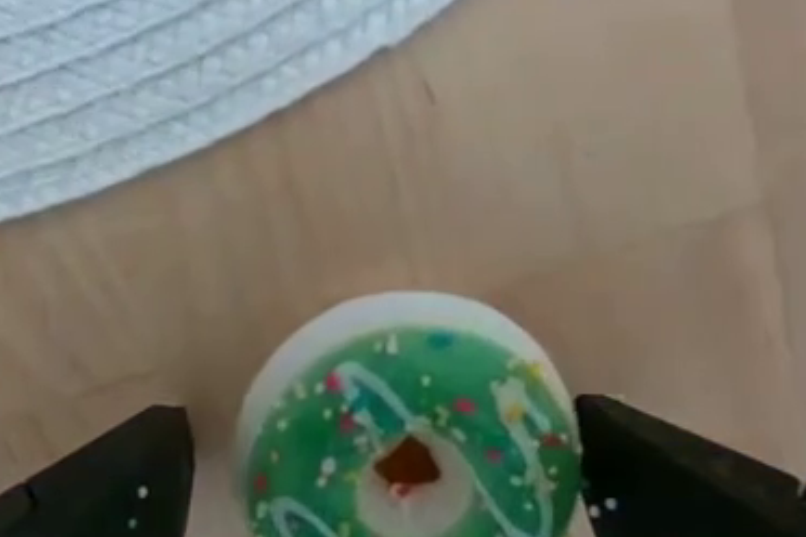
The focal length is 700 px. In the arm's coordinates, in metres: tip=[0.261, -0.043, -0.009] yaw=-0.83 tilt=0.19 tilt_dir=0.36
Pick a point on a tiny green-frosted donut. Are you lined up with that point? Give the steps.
Tiny green-frosted donut: pixel (412, 466)
Going straight down, the gripper lands at: (383, 421)
Gap right in the image ≈ 0.001 m
Gap up in the image ≈ 0.000 m
Image right, in the arm's axes = (cos(yaw), sin(yaw)) = (cos(-0.83), sin(-0.83)) = (0.675, -0.738)
Image up, in the arm's axes = (-sin(yaw), cos(yaw)) = (0.738, 0.675)
Move = gap right × image right + gap up × image up = 0.001 × (0.675, -0.738) + 0.000 × (0.738, 0.675) = (0.001, -0.001) m
New position = tip + move = (0.261, -0.043) + (0.001, -0.001) = (0.262, -0.044) m
Distance to move = √(0.001² + (-0.001)²) = 0.001 m
Lined up (within 0.02 m)? 0.001 < 0.02, so yes
